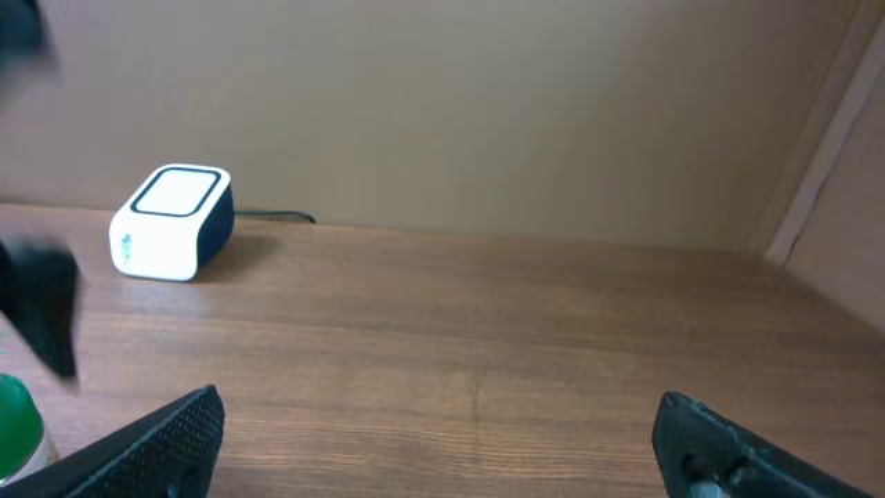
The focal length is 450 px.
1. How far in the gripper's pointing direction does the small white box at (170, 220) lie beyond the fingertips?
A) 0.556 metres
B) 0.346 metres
B) 0.346 metres
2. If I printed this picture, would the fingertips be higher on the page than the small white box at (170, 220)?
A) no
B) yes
A) no
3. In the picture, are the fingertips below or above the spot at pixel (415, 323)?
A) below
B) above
A) below
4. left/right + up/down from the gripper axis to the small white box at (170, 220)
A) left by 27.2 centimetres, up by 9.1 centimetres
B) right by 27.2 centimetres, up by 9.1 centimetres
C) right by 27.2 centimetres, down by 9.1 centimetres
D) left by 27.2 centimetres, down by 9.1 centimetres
D) left by 27.2 centimetres, down by 9.1 centimetres
